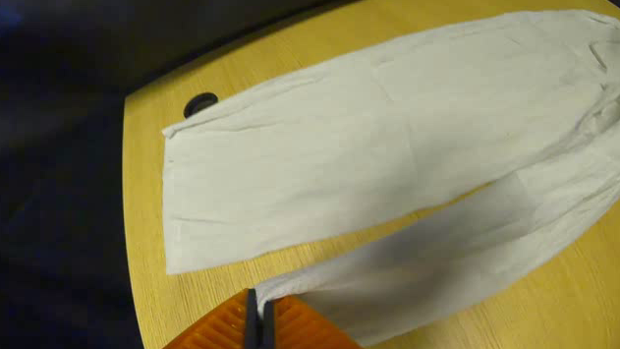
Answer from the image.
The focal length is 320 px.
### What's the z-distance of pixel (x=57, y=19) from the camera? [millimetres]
About 310 millimetres.

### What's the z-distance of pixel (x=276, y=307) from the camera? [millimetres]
About 126 millimetres.

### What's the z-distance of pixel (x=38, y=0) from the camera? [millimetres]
About 264 millimetres.

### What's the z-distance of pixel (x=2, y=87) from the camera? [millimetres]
About 321 millimetres.

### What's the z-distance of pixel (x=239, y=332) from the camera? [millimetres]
About 103 millimetres.

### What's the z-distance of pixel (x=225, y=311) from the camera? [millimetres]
About 118 millimetres.

